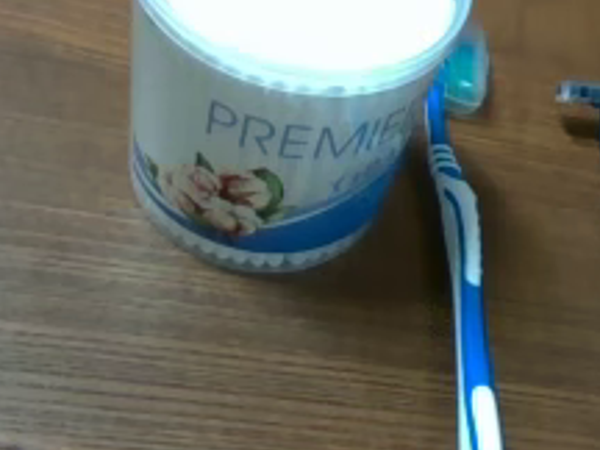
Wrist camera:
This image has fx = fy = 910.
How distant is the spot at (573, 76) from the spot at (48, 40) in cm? 18.2 centimeters
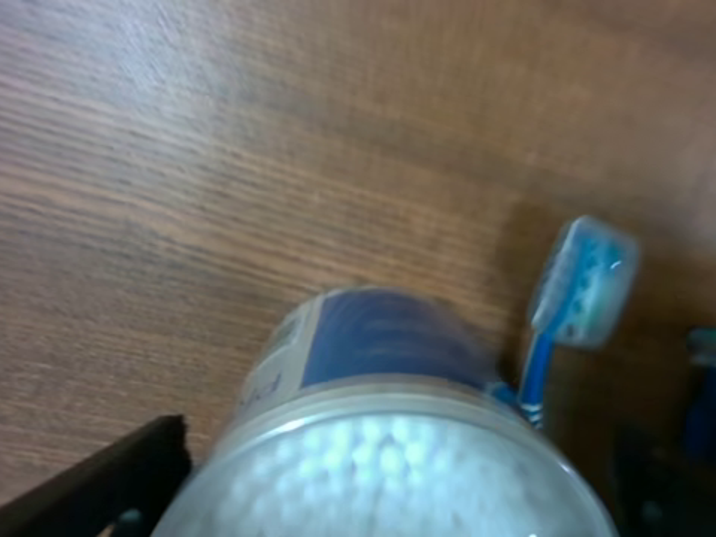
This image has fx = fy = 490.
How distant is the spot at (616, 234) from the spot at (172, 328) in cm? 14.1 centimeters
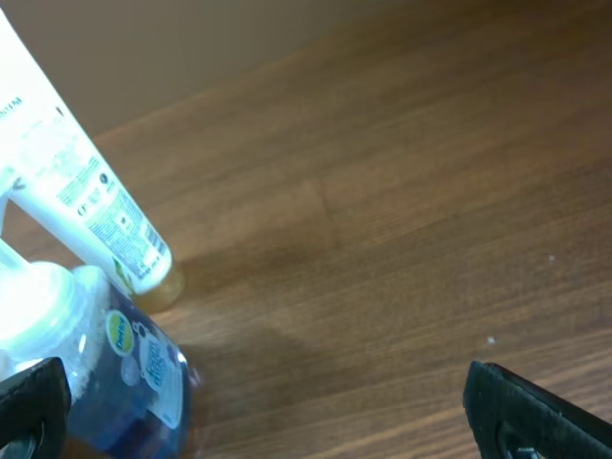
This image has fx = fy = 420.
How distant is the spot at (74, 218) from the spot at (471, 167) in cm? 28.5 centimeters
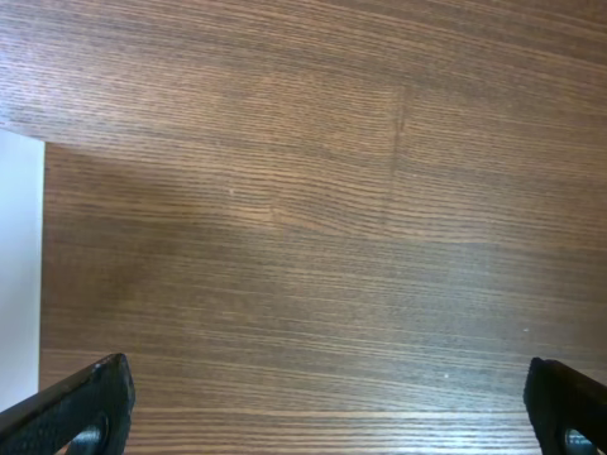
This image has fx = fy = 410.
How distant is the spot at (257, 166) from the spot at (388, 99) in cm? 9.8 centimeters
